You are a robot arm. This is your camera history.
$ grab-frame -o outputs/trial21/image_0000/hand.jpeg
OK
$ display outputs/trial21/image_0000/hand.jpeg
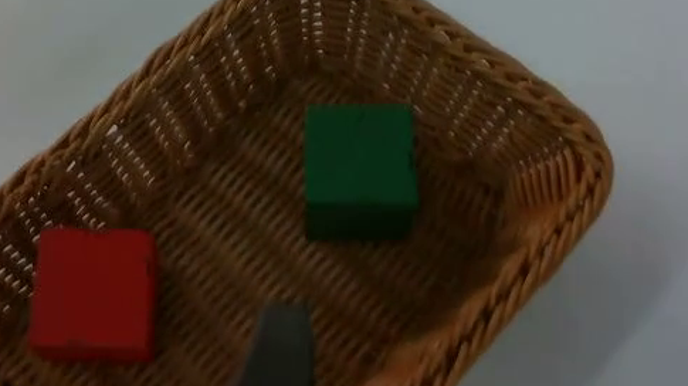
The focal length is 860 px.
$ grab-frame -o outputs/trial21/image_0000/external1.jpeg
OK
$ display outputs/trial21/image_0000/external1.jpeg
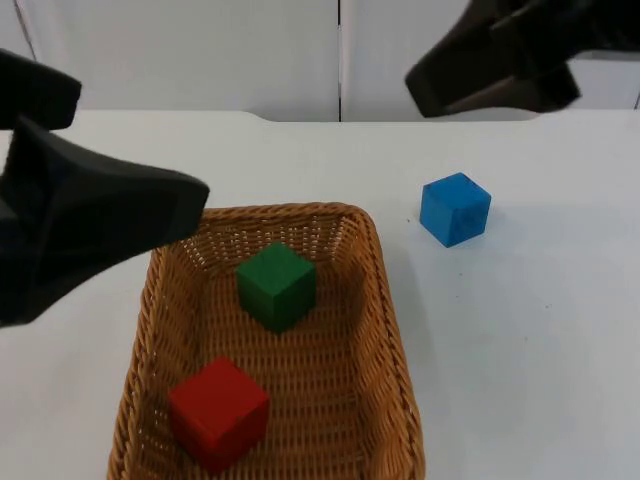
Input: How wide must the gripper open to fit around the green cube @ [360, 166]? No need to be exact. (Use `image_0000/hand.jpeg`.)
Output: Roughly 0.05 metres
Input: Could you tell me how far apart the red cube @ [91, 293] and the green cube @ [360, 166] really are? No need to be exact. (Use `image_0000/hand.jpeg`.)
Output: Roughly 0.13 metres
